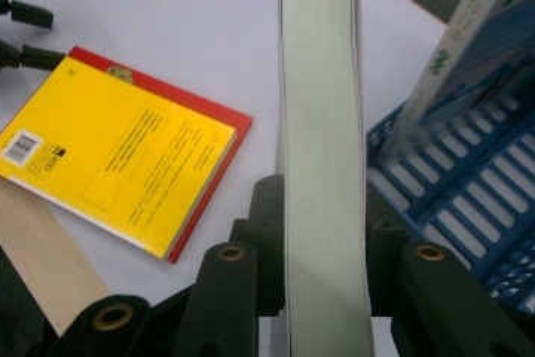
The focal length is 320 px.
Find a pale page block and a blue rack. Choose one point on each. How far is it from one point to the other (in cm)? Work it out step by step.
Pale page block: at (323, 185), depth ≈ 7.5 cm
Blue rack: at (501, 179), depth ≈ 34.7 cm
Gap in the image plane ≈ 22.9 cm
Depth gap = 34.7 - 7.5 = 27.2 cm
Total distance = sqrt(gap in the image plane^2 + depth gap^2) = sqrt(22.9^2 + 27.2^2) = 35.6 cm
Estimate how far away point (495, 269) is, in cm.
29.9
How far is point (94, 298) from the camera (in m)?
0.319
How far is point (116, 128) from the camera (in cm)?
33.7
